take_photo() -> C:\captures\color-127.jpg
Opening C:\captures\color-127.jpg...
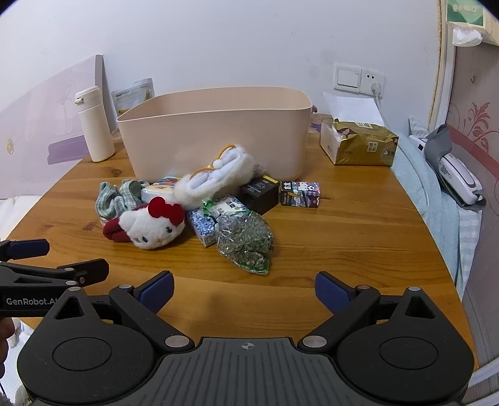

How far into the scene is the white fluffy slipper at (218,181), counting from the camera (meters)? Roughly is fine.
0.25
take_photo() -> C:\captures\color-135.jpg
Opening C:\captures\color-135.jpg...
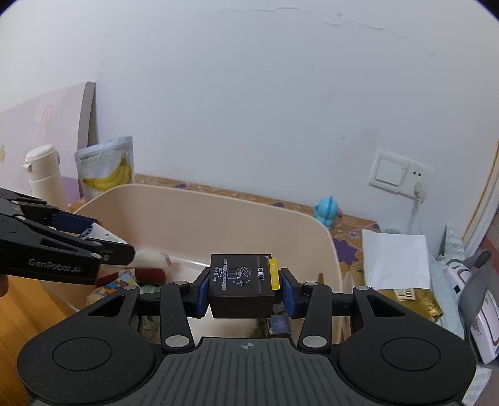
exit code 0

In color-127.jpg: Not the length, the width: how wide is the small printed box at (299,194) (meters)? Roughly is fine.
0.03
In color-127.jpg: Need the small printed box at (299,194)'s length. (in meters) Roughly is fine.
0.05
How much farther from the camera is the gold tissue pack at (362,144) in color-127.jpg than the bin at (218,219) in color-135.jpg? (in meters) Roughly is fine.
0.05
